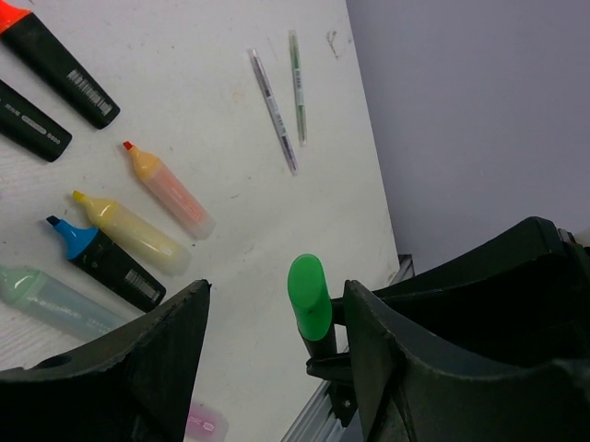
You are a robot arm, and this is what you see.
the orange highlighter seen at (150, 168) camera depth - 278 millimetres.
lateral correction for the purple pen cap seen at (207, 425) - 72 millimetres left.
the orange highlighter seen at (150, 168) lateral side - Left.
